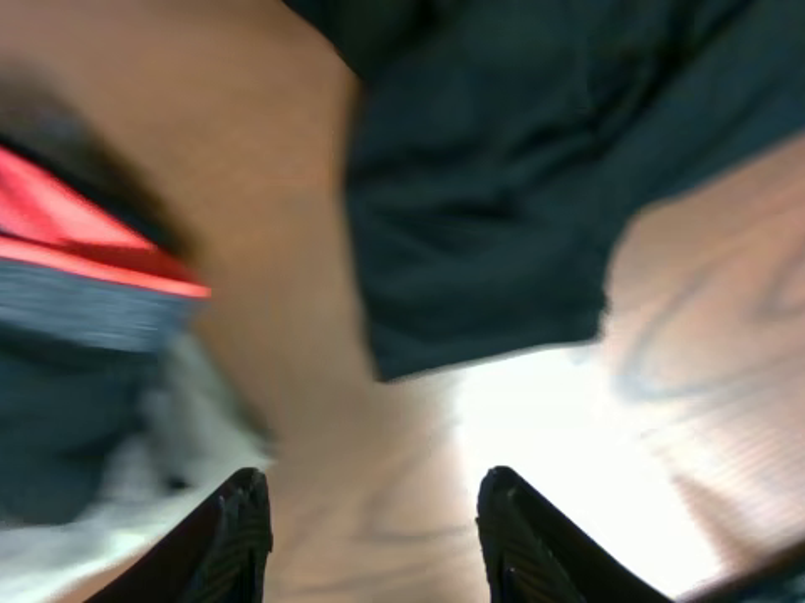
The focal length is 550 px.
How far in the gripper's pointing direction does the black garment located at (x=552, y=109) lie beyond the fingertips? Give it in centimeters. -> 28.0 cm.
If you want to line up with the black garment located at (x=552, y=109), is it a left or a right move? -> Right.
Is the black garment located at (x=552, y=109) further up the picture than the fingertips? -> Yes.
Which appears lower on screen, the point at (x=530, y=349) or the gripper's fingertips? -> The gripper's fingertips.
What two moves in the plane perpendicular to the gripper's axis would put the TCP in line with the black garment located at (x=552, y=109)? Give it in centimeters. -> 10.9 cm right, then 3.2 cm up.
